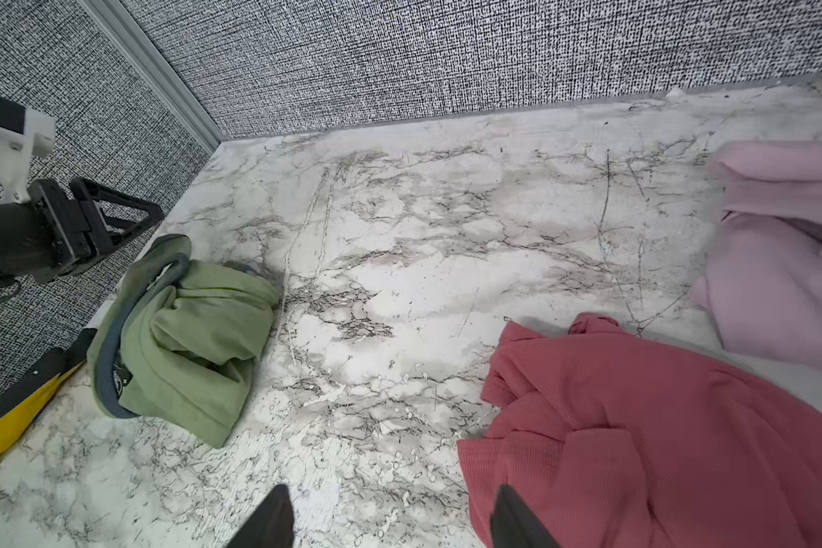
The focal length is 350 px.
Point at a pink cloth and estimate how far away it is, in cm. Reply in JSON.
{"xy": [804, 288], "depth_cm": 21.4}
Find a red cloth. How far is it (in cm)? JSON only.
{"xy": [726, 517], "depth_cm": 18.3}
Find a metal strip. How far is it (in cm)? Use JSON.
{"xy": [125, 29], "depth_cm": 62.0}
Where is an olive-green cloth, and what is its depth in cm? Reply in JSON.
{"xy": [195, 333], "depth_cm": 34.9}
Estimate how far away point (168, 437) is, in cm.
40.2
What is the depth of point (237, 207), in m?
0.590
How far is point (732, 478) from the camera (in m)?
0.185
